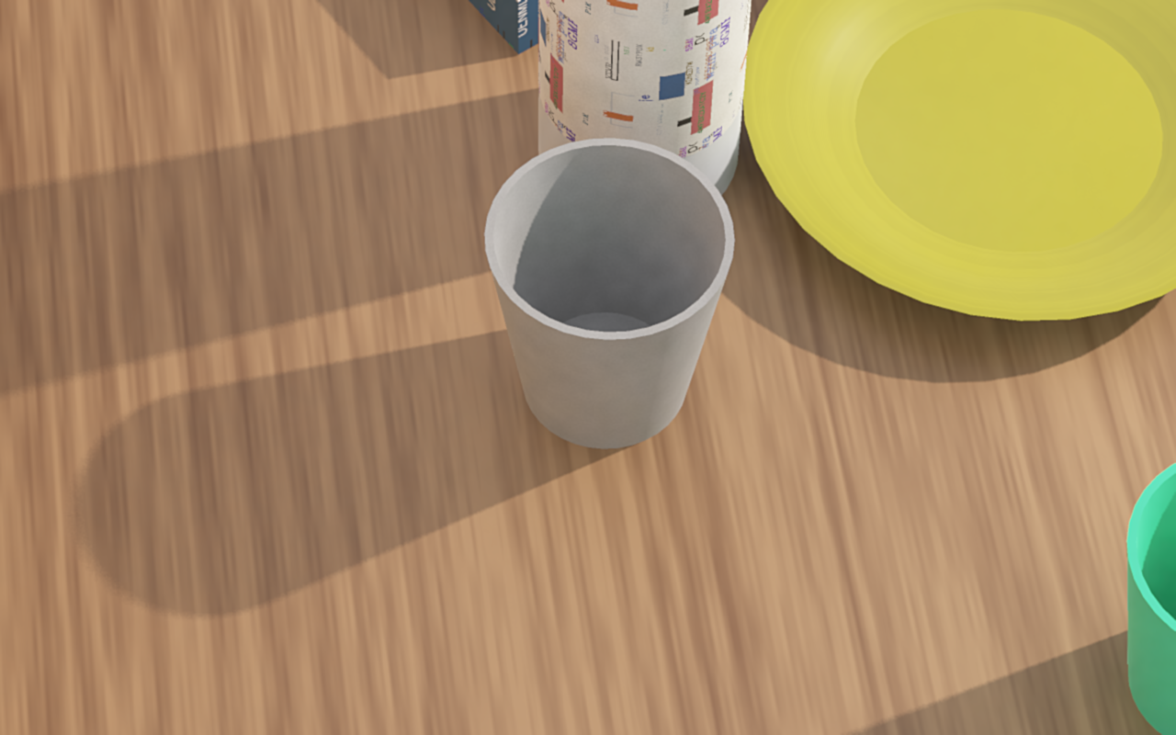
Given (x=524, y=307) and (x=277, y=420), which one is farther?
(x=277, y=420)

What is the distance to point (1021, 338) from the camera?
1.305 m

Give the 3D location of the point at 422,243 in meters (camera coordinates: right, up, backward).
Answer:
(-0.062, 0.046, -1.325)

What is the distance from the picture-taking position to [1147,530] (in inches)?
46.36

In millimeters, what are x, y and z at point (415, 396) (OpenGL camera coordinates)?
(-62, -10, -1286)

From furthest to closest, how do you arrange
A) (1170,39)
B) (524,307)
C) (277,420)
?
(1170,39) → (277,420) → (524,307)

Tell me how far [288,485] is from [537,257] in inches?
4.73

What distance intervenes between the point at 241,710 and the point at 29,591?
89 mm

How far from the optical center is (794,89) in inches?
53.16

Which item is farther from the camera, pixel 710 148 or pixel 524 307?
pixel 710 148

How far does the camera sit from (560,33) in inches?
49.54

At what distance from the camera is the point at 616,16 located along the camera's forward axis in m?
1.230

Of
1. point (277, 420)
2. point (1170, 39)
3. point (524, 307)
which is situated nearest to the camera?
point (524, 307)

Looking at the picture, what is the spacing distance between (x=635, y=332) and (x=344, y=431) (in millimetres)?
135

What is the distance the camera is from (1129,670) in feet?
3.981

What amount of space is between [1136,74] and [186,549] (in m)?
0.413

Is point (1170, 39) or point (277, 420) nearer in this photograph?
point (277, 420)

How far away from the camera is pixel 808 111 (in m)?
1.348

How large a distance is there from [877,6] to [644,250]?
0.170 metres

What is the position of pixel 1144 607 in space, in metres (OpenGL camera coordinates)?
(0.180, -0.078, -1.151)

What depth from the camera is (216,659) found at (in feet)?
4.016

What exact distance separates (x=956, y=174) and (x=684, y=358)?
0.548 feet

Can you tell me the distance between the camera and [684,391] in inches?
49.92
